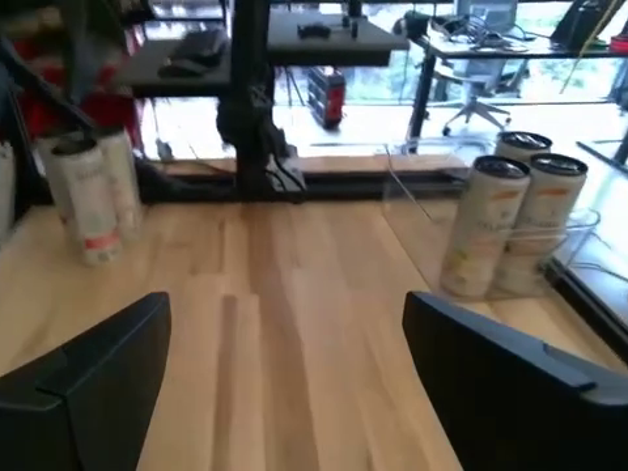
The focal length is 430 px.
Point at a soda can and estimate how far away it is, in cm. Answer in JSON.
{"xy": [556, 170], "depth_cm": 43.5}
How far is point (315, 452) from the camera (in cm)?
35.2
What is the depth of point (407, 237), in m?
0.602
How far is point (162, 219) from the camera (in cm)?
65.5
